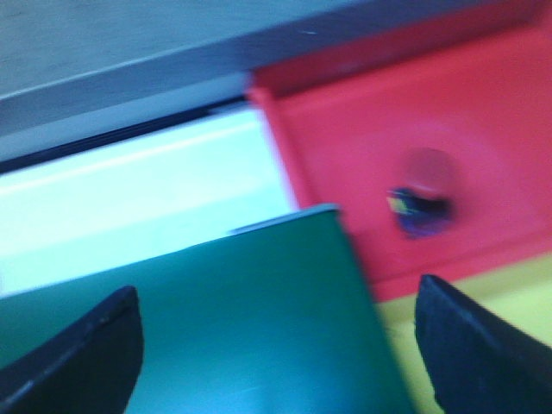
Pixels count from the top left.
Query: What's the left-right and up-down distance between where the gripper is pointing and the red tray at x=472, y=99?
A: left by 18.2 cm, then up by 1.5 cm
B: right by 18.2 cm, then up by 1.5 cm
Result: B
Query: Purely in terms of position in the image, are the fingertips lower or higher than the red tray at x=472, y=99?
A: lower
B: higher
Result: A
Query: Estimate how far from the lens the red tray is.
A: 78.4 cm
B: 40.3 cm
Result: B
